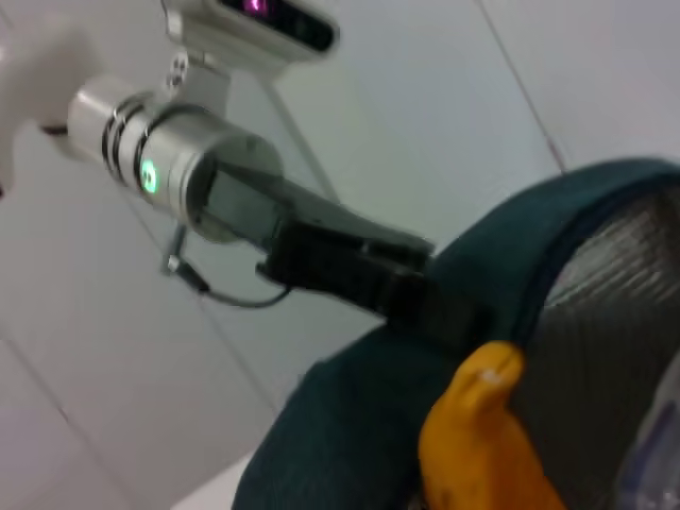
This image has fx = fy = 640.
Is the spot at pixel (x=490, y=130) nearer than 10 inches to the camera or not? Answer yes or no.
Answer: No.
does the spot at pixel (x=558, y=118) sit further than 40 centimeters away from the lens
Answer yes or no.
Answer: Yes.
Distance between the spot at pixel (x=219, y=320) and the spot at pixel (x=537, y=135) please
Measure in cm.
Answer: Roughly 73.2 centimeters.
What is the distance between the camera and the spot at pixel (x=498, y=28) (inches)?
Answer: Roughly 22.4 inches.
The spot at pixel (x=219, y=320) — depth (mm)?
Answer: Roughly 1171 millimeters.
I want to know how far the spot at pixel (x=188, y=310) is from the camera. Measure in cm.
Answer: Roughly 116.1 centimeters.
